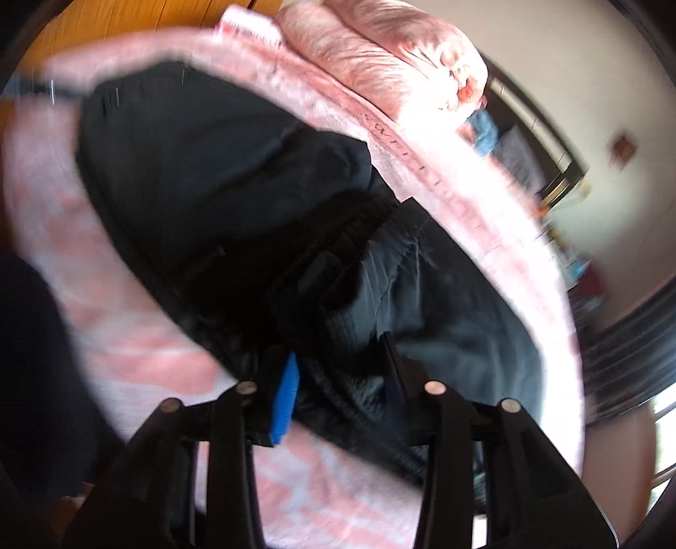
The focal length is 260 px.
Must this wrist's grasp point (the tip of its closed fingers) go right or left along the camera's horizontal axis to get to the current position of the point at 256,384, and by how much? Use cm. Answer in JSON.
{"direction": "left", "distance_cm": 2.9}

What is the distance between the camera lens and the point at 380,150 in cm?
41.1

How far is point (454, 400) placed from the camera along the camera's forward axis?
0.223 feet

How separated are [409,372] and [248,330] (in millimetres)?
86

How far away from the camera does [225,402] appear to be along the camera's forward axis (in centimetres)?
6.7

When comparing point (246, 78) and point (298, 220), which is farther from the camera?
point (246, 78)

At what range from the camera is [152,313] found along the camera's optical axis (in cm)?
12.4

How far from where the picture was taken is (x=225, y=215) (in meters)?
0.148

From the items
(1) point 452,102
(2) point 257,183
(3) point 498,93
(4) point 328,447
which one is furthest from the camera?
(3) point 498,93

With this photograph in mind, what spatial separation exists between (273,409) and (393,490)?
0.141 m

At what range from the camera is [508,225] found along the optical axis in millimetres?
644

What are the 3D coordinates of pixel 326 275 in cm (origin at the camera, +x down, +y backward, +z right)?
(0.0, -13.5, -0.7)

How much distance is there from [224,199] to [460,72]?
2.721ft

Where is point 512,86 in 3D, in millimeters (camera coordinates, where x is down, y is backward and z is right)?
(-1309, -1106, 1193)

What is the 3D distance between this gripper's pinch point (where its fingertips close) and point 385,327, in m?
0.030

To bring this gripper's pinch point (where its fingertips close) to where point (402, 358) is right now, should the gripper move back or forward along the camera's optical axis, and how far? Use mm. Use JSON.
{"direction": "back", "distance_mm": 35}

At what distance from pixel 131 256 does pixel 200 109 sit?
6.26 inches

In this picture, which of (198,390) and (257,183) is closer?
(198,390)

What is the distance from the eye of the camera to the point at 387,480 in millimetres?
136

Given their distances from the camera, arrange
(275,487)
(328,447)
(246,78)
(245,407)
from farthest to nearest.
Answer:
(246,78) > (328,447) > (275,487) > (245,407)

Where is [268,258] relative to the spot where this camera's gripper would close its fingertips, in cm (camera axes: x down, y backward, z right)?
(-4.7, -1.8, -4.3)

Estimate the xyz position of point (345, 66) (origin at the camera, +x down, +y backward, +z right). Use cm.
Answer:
(-56.8, -53.0, 1.7)

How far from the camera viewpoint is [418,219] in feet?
0.655

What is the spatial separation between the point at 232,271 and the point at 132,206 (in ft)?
0.270

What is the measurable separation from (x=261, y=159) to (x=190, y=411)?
18.4 cm

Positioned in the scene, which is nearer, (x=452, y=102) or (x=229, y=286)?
(x=229, y=286)

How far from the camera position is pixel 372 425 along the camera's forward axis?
112mm
